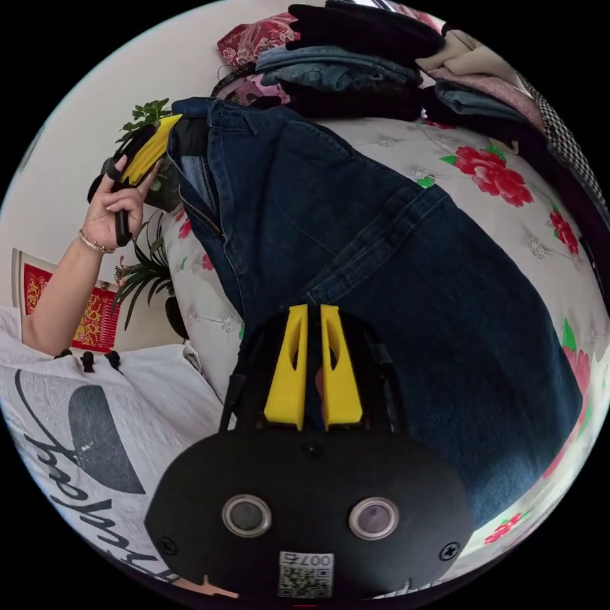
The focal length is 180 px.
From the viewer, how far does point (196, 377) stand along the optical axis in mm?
224

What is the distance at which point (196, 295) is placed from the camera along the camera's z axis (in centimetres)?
33.8

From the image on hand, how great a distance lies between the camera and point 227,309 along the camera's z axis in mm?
283

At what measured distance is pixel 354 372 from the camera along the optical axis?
0.243 ft

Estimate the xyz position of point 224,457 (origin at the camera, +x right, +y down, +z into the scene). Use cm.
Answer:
(-2.5, 4.5, 4.0)

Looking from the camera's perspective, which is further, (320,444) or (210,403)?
(210,403)

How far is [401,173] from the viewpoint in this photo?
20.4 centimetres

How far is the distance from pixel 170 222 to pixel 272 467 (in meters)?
0.918

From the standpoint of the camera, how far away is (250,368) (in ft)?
0.255

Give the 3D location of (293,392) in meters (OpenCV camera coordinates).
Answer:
(-0.006, 0.033, 0.068)

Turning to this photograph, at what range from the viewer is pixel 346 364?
78 millimetres

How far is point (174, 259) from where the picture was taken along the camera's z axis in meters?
0.450

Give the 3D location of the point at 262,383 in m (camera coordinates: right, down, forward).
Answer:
(-0.019, 0.031, 0.071)

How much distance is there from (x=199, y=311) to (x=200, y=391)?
0.165 meters

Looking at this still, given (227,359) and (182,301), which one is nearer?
(227,359)

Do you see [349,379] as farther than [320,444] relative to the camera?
Yes

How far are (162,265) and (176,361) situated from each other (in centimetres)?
107.0

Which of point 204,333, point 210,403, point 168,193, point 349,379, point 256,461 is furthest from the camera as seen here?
point 168,193

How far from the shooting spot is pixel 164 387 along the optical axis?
0.183 m

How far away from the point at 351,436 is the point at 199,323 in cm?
34.6

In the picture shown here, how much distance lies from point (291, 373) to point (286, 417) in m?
0.020

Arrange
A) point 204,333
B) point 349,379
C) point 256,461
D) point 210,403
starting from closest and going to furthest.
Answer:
point 256,461 → point 349,379 → point 210,403 → point 204,333

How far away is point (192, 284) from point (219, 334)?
17.3 cm
